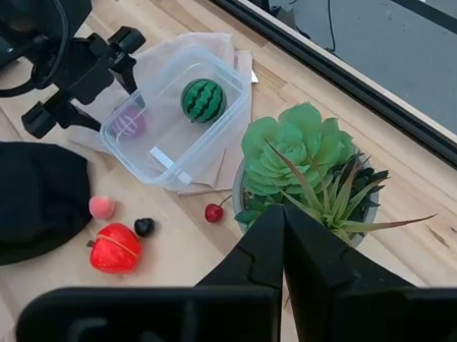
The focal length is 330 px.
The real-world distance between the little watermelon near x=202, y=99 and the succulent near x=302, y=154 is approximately 20.2cm.
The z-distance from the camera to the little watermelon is 43.1cm.
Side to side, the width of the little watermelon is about 6.0cm.
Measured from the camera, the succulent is 27.8cm away.
